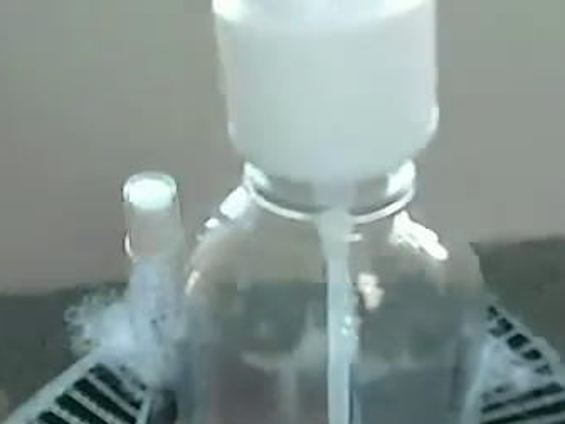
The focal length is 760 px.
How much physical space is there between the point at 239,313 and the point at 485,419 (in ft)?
0.116

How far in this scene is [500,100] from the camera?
386 mm

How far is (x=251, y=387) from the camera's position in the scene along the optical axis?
111 millimetres

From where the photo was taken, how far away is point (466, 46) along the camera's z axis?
0.372m

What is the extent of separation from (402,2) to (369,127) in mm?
15

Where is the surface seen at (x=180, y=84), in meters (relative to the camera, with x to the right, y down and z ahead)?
(-0.052, -0.065, 0.384)

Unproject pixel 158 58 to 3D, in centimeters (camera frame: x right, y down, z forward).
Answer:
(-6.2, -7.7, 37.7)

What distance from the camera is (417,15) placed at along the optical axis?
3.42 inches

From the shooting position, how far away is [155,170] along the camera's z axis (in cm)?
41.3

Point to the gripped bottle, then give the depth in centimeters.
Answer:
[330,369], 10.7 centimeters

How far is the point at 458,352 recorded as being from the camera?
0.109 m

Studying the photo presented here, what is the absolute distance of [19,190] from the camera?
1.383ft

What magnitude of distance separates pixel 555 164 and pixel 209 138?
0.594 ft

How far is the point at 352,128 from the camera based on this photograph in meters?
0.090

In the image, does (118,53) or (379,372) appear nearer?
(379,372)

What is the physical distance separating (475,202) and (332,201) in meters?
0.333

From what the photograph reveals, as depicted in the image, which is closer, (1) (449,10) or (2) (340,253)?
(2) (340,253)

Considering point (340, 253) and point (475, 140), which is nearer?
point (340, 253)
